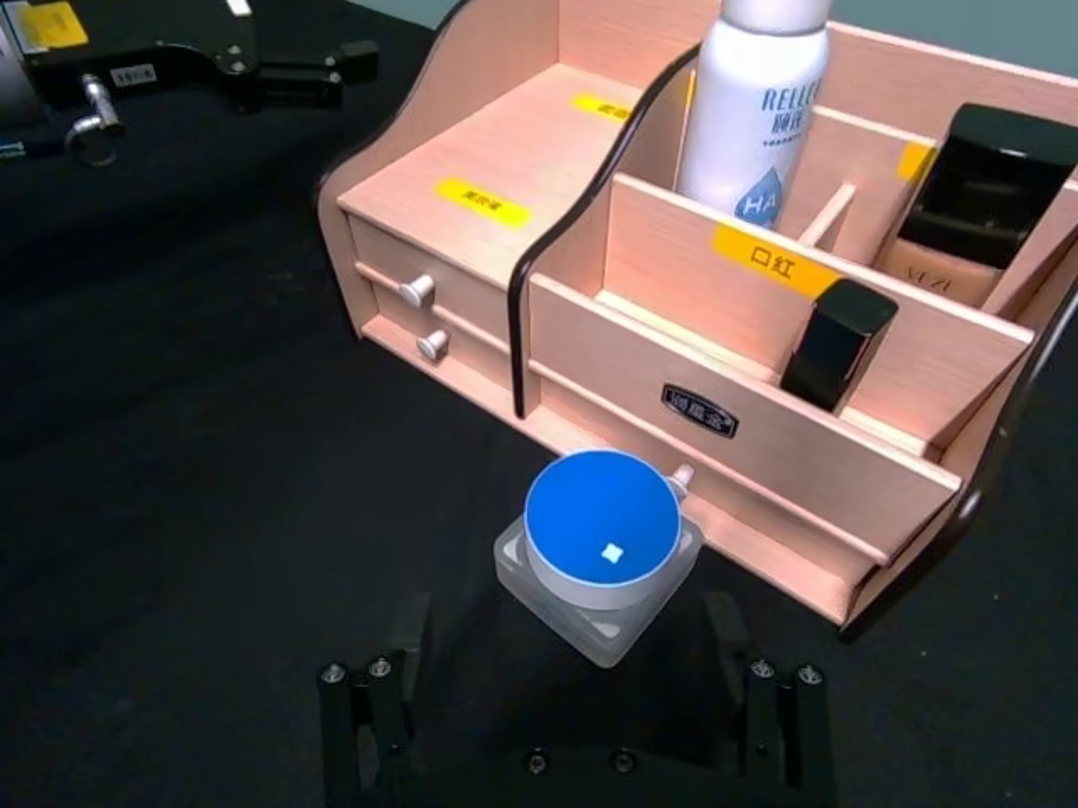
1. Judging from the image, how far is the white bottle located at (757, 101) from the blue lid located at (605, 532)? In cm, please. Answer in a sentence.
It comes to 15.7 centimeters.
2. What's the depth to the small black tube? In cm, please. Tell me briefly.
Roughly 19.5 centimeters from the viewpoint.
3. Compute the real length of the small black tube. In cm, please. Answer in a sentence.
It's about 4.0 centimeters long.
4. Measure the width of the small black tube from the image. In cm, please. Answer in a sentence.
I'd estimate 1.8 centimeters.
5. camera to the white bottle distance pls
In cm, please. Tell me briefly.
Maybe 22.4 centimeters.
